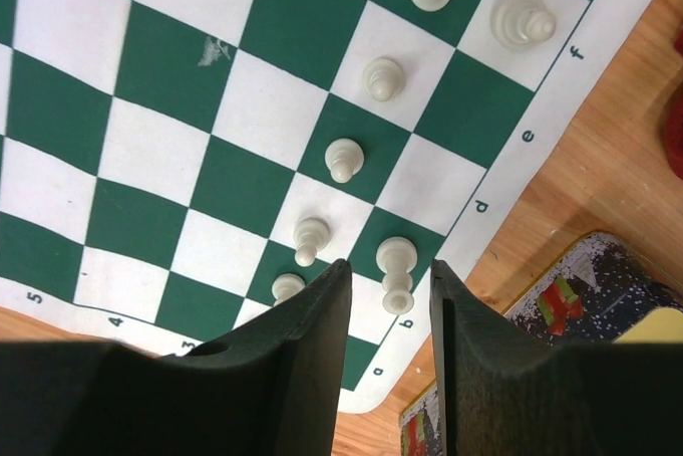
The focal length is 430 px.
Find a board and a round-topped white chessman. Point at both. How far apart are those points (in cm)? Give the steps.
Board: pixel (176, 89), depth: about 16.7 cm
Round-topped white chessman: pixel (525, 19), depth: about 15.8 cm
Gap across the image: about 13.5 cm
Depth gap = 16.7 - 15.8 = 0.9 cm
Total distance = sqrt(gap across the image^2 + depth gap^2) = sqrt(13.5^2 + 0.9^2) = 13.5 cm
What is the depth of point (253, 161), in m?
0.181
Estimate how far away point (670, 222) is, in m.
0.205
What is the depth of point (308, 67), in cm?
16.5
